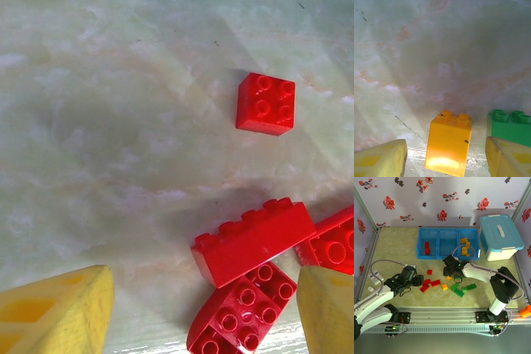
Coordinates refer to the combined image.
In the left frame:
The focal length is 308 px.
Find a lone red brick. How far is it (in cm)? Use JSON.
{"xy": [266, 104], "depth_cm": 18.5}
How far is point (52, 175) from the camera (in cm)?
17.0
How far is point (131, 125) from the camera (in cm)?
18.6
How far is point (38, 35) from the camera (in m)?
0.180
